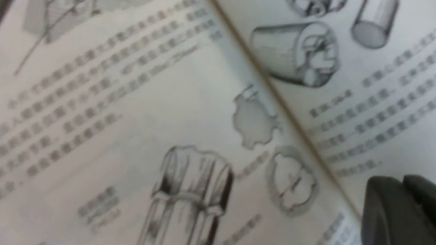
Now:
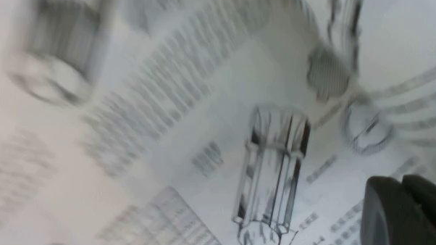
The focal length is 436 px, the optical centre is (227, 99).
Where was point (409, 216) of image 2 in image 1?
on the gripper
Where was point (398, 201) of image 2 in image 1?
on the gripper
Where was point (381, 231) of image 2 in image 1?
on the gripper
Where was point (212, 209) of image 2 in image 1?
out of view
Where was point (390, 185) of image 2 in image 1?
on the gripper
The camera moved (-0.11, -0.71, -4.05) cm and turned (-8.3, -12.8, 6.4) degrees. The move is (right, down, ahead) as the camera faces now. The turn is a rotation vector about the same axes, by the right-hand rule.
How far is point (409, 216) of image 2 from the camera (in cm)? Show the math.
In image 1: it moves with the camera, so can't triangulate
Depth ≈ 8.9 cm
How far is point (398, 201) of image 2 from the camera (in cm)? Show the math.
In image 1: it moves with the camera, so can't triangulate
Depth ≈ 9.5 cm
